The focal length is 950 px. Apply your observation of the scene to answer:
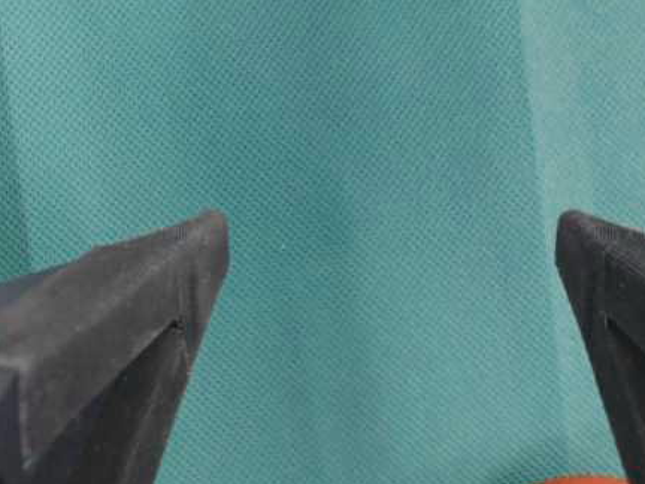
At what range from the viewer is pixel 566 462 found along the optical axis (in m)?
0.217

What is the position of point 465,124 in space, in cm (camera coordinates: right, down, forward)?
(3.2, -2.7, 21.3)

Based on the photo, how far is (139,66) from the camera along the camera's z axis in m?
0.215

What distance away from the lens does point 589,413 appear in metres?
0.216

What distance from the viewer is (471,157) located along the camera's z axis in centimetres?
21.4

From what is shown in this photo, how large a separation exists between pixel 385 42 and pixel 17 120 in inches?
3.35

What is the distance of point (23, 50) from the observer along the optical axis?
0.215 metres

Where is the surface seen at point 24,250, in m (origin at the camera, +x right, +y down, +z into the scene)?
(-0.067, 0.002, 0.218)

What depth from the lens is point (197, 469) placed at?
22.0 centimetres

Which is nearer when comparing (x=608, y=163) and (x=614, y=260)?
(x=614, y=260)

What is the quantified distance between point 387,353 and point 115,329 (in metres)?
0.105

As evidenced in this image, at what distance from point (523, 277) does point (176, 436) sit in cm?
8.7

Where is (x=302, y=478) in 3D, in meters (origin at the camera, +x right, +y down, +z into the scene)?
(-0.005, 0.054, 0.219)

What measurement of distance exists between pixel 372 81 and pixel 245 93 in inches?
1.14

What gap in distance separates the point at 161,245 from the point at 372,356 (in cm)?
8.7

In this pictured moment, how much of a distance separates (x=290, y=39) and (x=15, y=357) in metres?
0.131

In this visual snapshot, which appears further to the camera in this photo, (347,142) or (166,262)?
(347,142)

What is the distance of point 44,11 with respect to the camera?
21.5 cm

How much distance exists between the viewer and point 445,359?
8.52 inches

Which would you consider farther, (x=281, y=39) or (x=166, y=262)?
(x=281, y=39)

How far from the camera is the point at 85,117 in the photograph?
0.708ft
